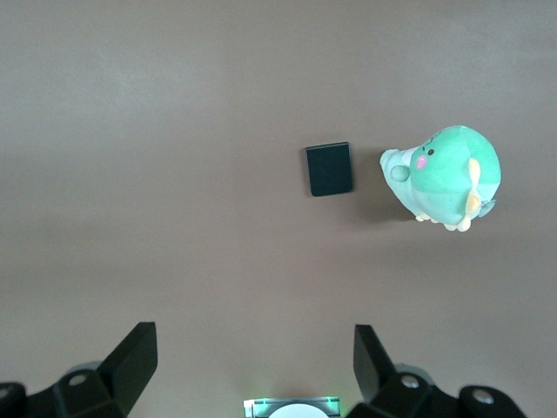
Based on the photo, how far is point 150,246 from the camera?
0.612 meters

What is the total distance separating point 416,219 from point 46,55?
676mm

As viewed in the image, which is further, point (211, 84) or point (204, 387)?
point (204, 387)

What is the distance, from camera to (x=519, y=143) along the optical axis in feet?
1.842

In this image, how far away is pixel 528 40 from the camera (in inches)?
20.67

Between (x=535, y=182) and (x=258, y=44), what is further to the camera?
(x=535, y=182)

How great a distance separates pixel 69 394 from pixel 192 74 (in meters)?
0.528

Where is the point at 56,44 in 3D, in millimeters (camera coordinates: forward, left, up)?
(535, 360, 266)

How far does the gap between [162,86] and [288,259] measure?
365 mm

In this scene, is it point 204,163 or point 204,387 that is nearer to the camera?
point 204,163

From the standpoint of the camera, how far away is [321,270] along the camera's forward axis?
61.9 cm

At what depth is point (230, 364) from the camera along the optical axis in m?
0.667

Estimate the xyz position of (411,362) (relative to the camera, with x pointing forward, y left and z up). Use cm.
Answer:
(65.9, -25.7, -30.0)

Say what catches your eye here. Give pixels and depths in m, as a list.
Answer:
- phone [329,169]: 0.569 m

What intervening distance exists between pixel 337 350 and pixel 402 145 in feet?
1.328

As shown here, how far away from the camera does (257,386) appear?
678mm

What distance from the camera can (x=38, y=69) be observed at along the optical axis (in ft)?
1.784

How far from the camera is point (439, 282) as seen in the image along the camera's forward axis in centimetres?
62.0
